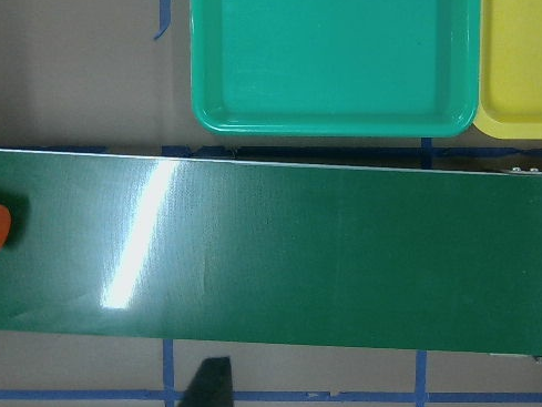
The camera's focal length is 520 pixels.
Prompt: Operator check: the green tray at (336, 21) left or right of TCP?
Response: left

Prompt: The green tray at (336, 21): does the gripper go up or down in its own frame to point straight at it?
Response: up

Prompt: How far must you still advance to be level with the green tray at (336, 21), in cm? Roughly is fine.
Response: 33

